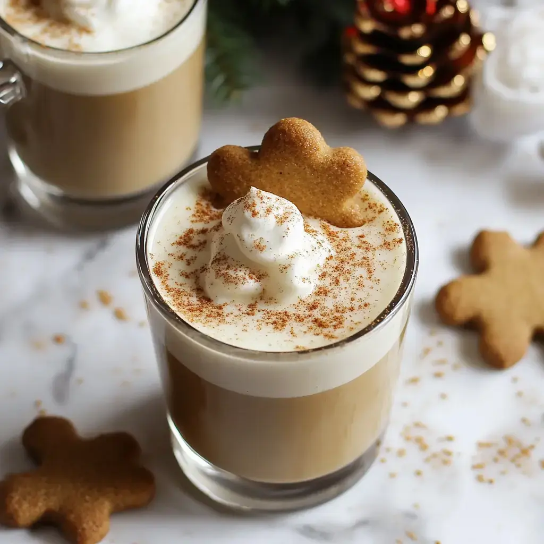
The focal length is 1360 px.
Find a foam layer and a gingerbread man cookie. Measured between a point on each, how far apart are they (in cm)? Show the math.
Foam layer: pixel (263, 319), depth ≈ 40.9 cm
Gingerbread man cookie: pixel (295, 172), depth ≈ 42.8 cm
Offset across the image ≈ 4.7 cm
Depth offset = 42.8 − 40.9 = 1.9 cm
Distance = √(offset across the image² + depth offset²) = √(4.7² + 1.9²) = 5.1 cm
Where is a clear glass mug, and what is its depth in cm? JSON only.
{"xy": [269, 411], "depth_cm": 42.1}
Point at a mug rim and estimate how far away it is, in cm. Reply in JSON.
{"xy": [264, 354], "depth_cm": 39.6}
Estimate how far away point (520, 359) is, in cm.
51.6
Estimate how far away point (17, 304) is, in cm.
53.5
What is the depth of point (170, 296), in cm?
41.5
